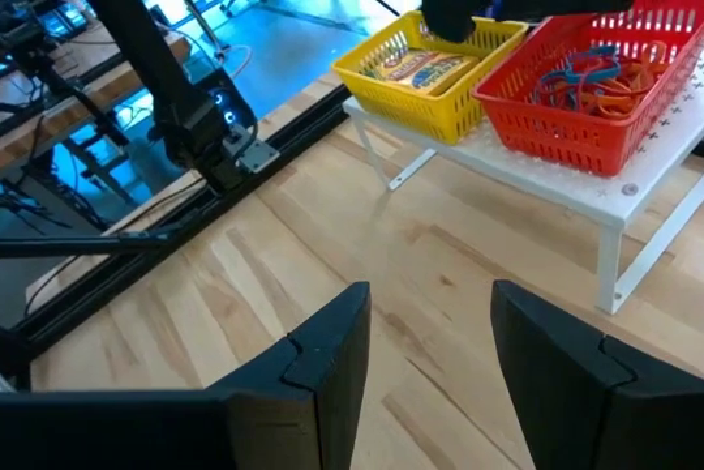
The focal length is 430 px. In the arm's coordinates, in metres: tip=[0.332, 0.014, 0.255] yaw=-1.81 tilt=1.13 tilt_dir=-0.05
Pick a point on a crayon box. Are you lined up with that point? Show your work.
Crayon box: pixel (421, 68)
Going straight down, the gripper lands: below the image
Offset right in the image ~ -0.025 m
Offset up in the image ~ 0.309 m
Image right, in the arm's axes = (cos(yaw), sin(yaw)) = (cos(-1.81), sin(-1.81)) = (-0.237, -0.972)
Image up, in the arm's axes = (-sin(yaw), cos(yaw)) = (0.972, -0.237)
Move = offset right * image right + offset up * image up = -0.025 * (-0.237, -0.972) + 0.309 * (0.972, -0.237) = (0.306, -0.049) m
Goal = tip + move = (0.332, 0.014) + (0.306, -0.049) = (0.638, -0.035) m
Distance to move = sqrt(0.306**2 + (-0.049)**2) = 0.310 m
Lined up (within 0.02 m)? 0.310 >= 0.02, so no
